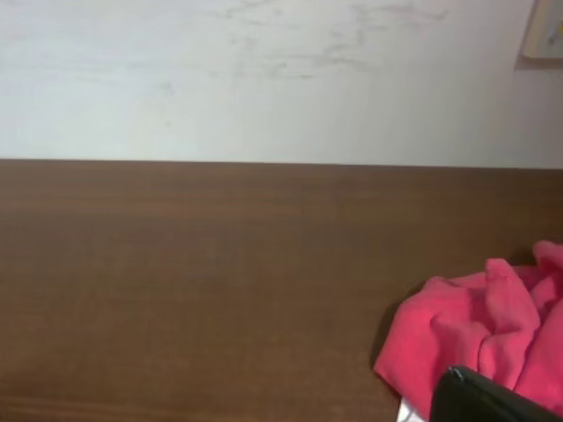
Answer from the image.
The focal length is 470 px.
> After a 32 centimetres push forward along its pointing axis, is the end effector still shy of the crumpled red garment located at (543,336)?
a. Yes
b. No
b. No
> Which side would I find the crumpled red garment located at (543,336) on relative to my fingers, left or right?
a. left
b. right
b. right
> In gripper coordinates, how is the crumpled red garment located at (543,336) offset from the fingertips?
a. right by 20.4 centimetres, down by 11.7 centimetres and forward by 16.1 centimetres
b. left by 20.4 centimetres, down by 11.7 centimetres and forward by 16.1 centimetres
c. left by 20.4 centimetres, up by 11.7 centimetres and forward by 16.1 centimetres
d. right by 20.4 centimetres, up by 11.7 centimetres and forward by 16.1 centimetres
a. right by 20.4 centimetres, down by 11.7 centimetres and forward by 16.1 centimetres
